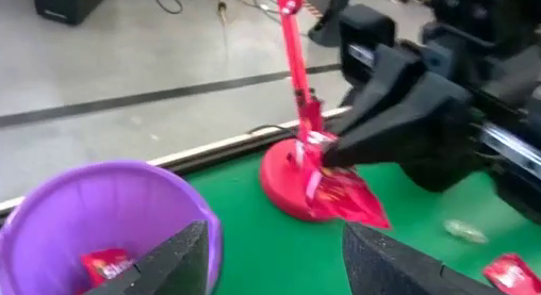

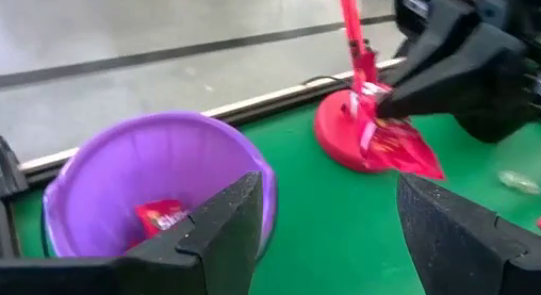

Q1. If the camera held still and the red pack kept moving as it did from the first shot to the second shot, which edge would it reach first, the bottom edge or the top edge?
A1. The top edge.

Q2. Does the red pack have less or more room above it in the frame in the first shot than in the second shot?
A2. More.

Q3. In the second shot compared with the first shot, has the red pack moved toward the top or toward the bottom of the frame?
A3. Toward the top.

